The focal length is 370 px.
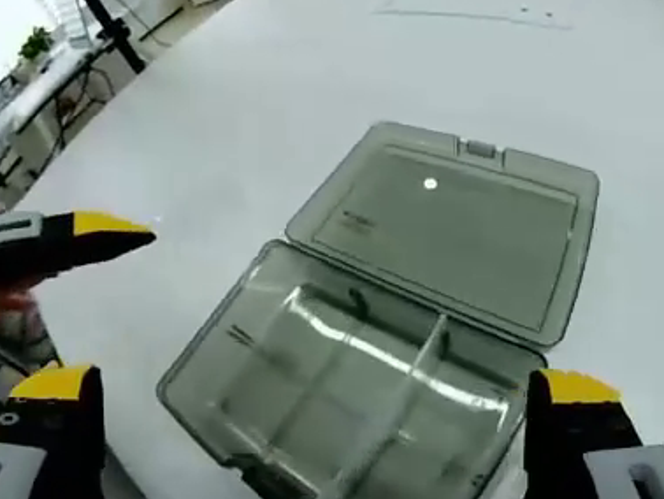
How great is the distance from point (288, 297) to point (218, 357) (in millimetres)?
60

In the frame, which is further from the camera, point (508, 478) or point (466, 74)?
point (466, 74)

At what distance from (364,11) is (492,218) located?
16.08 inches

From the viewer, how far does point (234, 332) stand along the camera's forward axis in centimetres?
20.8

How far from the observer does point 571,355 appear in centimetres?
16.3

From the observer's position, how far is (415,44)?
35.9cm

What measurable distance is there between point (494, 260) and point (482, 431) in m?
0.088

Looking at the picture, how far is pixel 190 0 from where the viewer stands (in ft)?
12.340

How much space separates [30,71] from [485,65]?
10.473 ft

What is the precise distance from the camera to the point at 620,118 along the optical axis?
0.729 ft

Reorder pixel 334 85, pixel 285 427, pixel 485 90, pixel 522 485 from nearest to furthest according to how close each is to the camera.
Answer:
pixel 522 485
pixel 285 427
pixel 485 90
pixel 334 85

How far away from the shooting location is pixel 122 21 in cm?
69.5

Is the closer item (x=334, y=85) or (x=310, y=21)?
(x=334, y=85)

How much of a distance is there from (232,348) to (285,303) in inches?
1.80

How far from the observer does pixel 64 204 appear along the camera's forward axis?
432 mm

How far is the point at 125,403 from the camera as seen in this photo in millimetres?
230

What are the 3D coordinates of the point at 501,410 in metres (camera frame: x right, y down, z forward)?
(0.085, 0.083, 0.161)

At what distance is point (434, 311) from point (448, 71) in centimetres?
25.8

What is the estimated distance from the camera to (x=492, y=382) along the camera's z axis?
0.560 feet

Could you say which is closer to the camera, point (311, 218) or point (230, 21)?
point (311, 218)

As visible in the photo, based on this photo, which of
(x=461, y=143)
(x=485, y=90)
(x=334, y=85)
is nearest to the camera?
(x=461, y=143)

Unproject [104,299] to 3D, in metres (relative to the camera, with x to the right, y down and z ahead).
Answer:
(-0.208, 0.052, 0.297)

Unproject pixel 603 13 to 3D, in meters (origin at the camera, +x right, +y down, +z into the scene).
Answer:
(0.345, -0.277, 0.298)
